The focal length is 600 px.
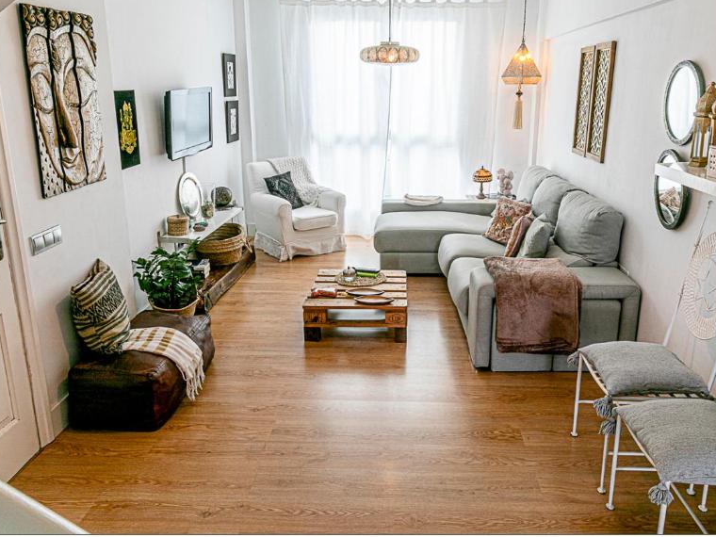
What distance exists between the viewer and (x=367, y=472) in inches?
99.2

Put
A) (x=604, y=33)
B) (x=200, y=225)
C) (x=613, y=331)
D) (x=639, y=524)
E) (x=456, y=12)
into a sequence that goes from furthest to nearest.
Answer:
(x=456, y=12) → (x=200, y=225) → (x=604, y=33) → (x=613, y=331) → (x=639, y=524)

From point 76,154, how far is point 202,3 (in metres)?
2.87

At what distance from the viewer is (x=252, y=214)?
6503 millimetres

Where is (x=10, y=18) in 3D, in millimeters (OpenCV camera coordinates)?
(-1380, -998, 2446)

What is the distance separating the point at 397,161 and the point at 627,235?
10.6ft

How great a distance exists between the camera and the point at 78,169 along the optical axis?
2.95 meters

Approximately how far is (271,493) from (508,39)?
5096mm

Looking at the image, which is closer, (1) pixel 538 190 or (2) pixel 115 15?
(2) pixel 115 15

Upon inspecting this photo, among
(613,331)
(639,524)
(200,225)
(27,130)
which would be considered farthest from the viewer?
(200,225)

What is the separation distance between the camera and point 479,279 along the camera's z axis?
135 inches

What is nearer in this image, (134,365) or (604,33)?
(134,365)

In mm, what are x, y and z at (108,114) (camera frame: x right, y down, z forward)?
(-1336, -830, 3284)

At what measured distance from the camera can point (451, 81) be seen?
6053 mm

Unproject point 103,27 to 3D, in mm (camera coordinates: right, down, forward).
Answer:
(-1350, -1279, 3232)

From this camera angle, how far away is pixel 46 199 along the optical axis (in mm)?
2717

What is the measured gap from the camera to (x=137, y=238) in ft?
13.4

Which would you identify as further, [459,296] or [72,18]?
[459,296]

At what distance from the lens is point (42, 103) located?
2.68 metres

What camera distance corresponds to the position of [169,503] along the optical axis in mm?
2366

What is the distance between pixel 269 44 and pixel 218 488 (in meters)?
4.90

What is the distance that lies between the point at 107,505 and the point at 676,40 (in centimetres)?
329

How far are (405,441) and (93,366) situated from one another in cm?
149
